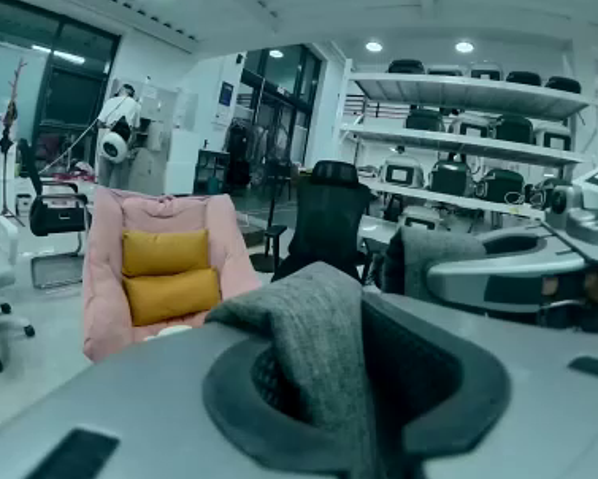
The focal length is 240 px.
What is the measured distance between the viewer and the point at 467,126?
1.402m

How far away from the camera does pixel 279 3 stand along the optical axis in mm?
1968

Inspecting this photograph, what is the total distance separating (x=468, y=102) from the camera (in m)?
1.460

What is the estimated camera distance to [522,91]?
0.963 metres

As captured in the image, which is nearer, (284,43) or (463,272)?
(463,272)

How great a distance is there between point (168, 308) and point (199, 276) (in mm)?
178

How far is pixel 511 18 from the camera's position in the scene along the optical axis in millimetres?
991

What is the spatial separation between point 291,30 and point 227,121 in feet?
8.934

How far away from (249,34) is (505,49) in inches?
201.91

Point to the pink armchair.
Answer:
(107,283)

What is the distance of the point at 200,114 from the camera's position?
4058 millimetres

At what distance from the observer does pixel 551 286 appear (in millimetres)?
103

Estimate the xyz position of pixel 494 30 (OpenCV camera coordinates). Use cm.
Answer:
(173.7, -182.7, 115.3)

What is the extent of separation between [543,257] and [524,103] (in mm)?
2117

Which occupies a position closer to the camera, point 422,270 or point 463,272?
point 463,272

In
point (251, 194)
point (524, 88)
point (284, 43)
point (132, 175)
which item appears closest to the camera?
point (524, 88)

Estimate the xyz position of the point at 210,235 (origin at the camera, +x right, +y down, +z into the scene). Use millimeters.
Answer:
(-426, -9, 1172)

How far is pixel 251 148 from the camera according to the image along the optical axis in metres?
5.092
